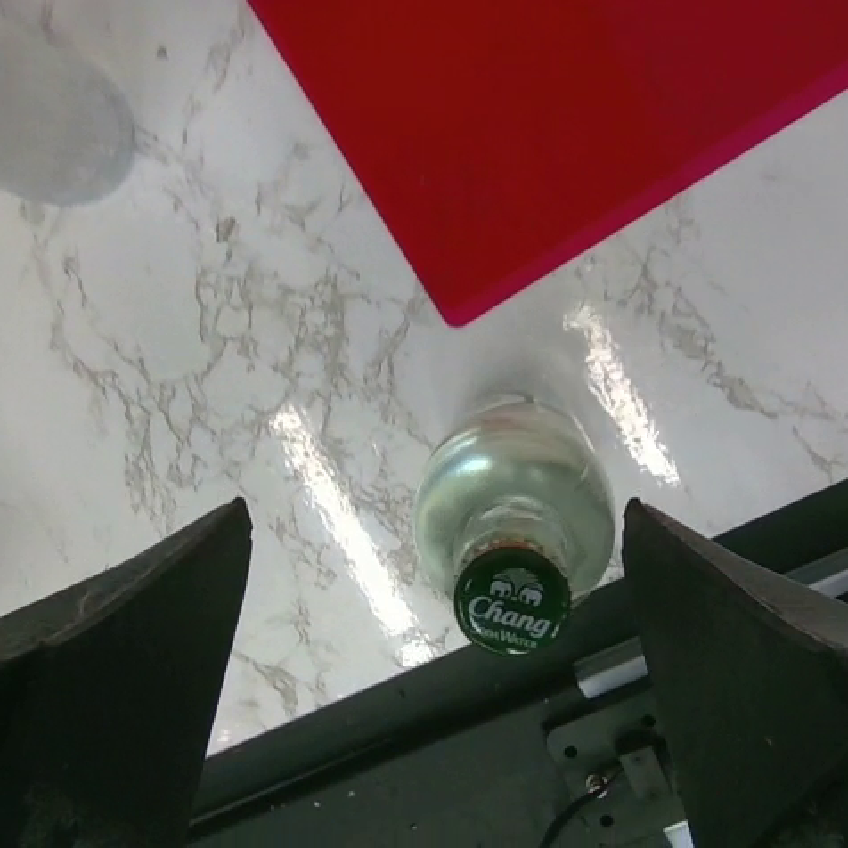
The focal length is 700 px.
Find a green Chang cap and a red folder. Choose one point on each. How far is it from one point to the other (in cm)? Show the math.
Green Chang cap: at (510, 594), depth ~ 15.7 cm
Red folder: at (506, 125), depth ~ 29.8 cm
Gap in the image plane ~ 16.7 cm
Depth gap = 29.8 - 15.7 = 14.1 cm
Total distance = sqrt(gap in the image plane**2 + depth gap**2) = sqrt(16.7**2 + 14.1**2) = 21.9 cm
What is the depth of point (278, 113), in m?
0.309
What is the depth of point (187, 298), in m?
0.327
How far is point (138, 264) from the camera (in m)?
0.327
